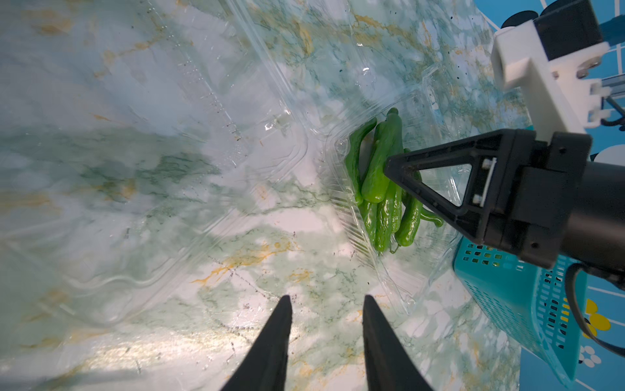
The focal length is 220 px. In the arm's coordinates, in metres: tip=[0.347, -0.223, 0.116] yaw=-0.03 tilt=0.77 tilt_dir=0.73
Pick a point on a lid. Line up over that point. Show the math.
Lid: at (236, 119)
Going straight down, the gripper lands at: (251, 253)
Gap right in the image ≈ -0.014 m
Gap up in the image ≈ 0.102 m
Image right, in the arm's axes = (cos(yaw), sin(yaw)) = (cos(-0.03), sin(-0.03)) = (1.000, -0.030)
Image up, in the arm's axes = (-sin(yaw), cos(yaw)) = (0.030, 1.000)
Move = gap right × image right + gap up × image up = -0.014 × (1.000, -0.030) + 0.102 × (0.030, 1.000) = (-0.011, 0.102) m
Target = tip + move = (0.347, -0.223) + (-0.011, 0.102) = (0.336, -0.121) m
Length of the move = √((-0.011)² + 0.102²) = 0.103 m
Lined up before the move (within 0.02 m)? 0.103 ≥ 0.02, so no
